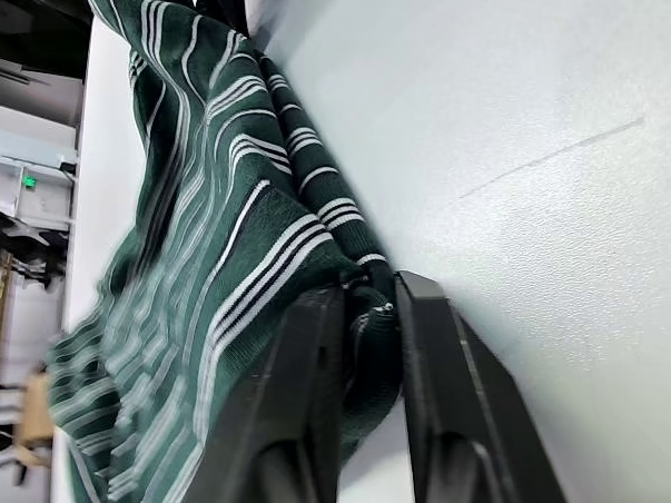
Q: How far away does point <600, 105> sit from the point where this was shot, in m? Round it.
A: 0.08
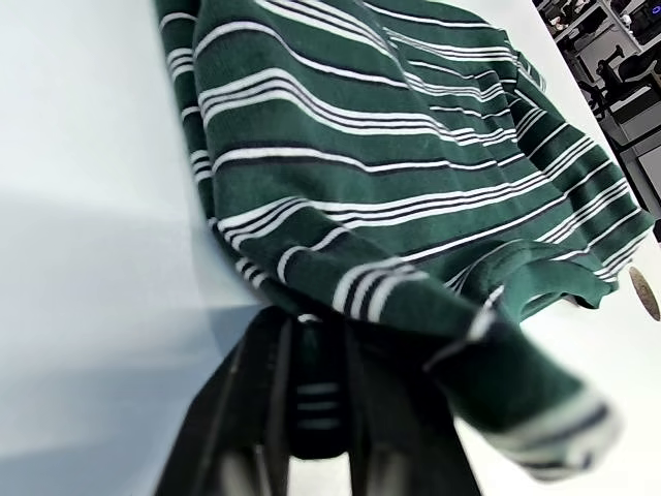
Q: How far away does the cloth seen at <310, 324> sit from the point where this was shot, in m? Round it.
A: 0.08
